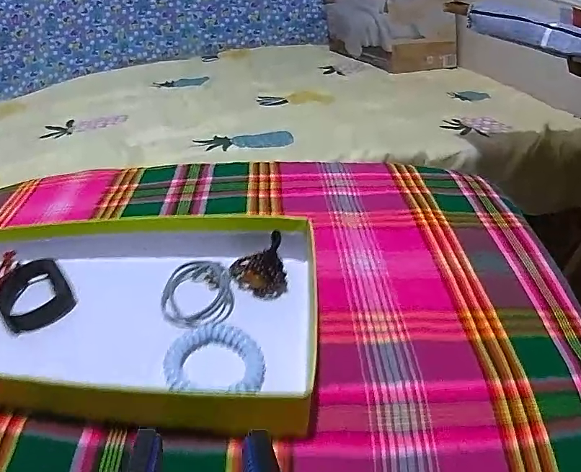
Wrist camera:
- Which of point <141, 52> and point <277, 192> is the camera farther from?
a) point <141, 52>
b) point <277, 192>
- a
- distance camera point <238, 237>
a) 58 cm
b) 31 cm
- b
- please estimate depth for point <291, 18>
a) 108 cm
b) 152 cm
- b
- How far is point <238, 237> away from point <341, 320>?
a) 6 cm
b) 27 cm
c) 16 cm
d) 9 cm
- d
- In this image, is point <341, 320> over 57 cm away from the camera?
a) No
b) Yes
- a
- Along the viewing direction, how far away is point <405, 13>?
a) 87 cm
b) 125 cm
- b
